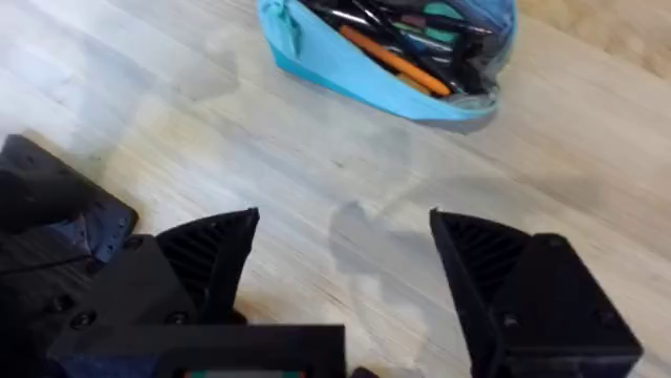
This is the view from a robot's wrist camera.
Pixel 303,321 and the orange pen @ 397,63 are 28.4 centimeters apart.
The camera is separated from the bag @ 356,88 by 36.2 centimeters.
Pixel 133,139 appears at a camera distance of 45.1 centimeters.
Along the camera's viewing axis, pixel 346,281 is 40.7 centimeters out.
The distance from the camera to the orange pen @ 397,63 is 34.6 centimeters.
